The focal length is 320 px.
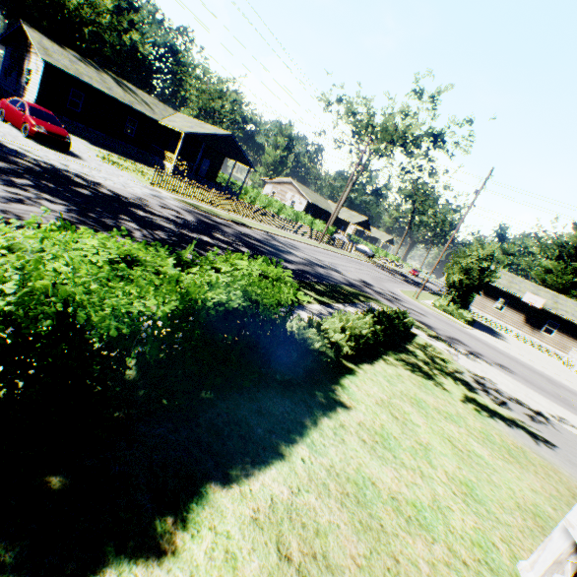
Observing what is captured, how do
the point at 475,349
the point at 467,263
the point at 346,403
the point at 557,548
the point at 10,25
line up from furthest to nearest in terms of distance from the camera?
the point at 10,25 → the point at 467,263 → the point at 475,349 → the point at 346,403 → the point at 557,548

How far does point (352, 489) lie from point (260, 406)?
1.61 metres

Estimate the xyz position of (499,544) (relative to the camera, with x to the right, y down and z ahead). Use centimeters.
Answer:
(285, 345, 431)

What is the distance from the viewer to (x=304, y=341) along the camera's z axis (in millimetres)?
5688

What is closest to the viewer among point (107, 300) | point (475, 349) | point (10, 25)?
point (107, 300)

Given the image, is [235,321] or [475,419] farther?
[475,419]

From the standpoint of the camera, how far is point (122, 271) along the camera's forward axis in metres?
2.44

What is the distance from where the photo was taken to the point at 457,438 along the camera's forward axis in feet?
21.7

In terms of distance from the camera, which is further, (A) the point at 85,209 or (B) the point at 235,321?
(A) the point at 85,209

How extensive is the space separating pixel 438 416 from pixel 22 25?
134 ft

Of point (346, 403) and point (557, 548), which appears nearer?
point (557, 548)

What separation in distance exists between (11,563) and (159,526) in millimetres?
953

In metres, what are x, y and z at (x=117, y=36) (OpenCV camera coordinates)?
(-31.42, -46.32, 57.28)

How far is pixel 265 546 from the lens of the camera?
2.91 metres

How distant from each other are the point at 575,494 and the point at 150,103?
138ft

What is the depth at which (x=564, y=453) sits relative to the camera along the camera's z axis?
8694mm

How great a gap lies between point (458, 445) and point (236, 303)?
568 centimetres

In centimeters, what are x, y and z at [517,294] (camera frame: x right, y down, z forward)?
(2501, 69, 3441)

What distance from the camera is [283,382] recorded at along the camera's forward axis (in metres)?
5.61

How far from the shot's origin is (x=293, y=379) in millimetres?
5585

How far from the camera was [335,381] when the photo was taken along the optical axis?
6.54m

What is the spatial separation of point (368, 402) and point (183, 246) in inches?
303

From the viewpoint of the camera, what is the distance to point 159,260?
10.8ft
